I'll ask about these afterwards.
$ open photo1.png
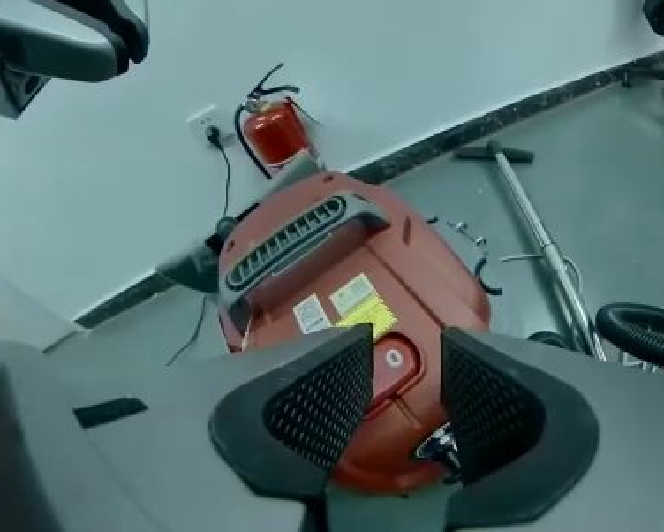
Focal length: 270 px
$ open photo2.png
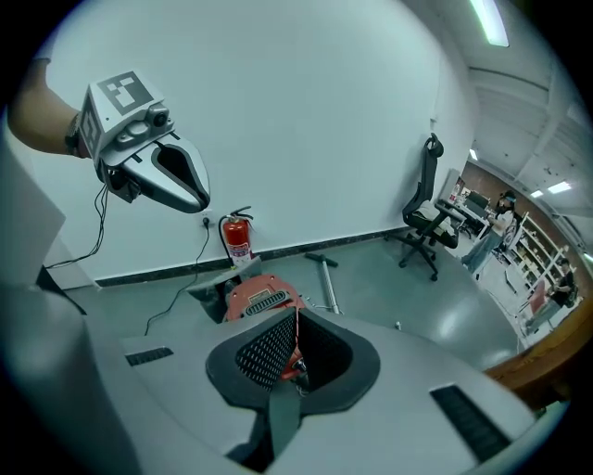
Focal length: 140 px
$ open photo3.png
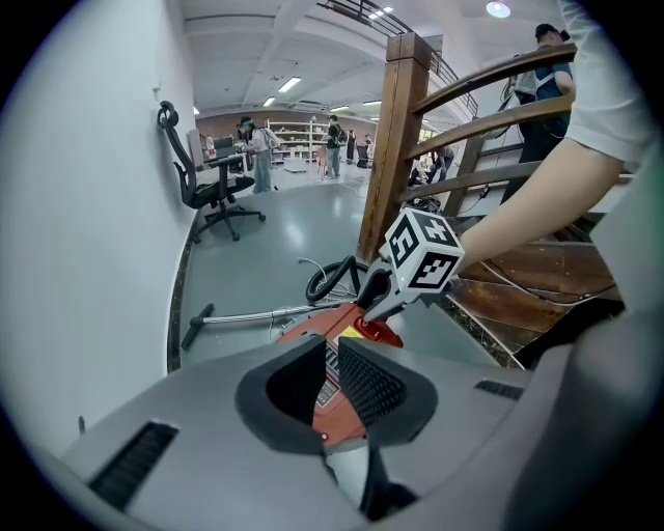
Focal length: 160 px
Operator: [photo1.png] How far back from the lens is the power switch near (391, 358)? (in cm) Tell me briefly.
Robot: Around 16.8 cm.
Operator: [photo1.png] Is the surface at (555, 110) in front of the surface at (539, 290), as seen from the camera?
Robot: no
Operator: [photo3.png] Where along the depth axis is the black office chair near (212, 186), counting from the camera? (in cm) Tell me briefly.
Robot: The camera is 93.2 cm from the black office chair near (212, 186).
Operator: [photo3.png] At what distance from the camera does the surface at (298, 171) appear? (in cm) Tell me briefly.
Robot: Estimated at 420.1 cm.
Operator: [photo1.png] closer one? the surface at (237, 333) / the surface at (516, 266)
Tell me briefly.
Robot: Should be the surface at (237, 333).
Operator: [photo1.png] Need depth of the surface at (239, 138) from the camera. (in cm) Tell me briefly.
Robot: Close to 66.8 cm.
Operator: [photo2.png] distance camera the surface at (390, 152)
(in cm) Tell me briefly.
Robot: That's 82.8 cm.
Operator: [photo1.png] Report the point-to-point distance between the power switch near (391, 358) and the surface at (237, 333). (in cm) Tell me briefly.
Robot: About 12.3 cm.
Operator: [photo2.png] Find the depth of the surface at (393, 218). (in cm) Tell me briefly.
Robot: Its depth is about 136.3 cm.
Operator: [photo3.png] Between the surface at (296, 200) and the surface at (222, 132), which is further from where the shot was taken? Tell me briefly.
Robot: The more distant is the surface at (222, 132).
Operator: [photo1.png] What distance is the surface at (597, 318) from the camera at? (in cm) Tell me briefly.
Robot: Roughly 31.7 cm from the viewpoint.
